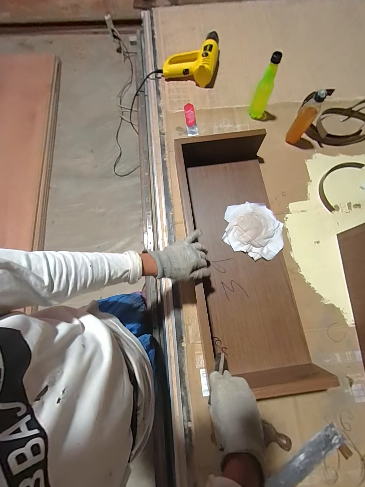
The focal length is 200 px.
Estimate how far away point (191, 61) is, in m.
0.771
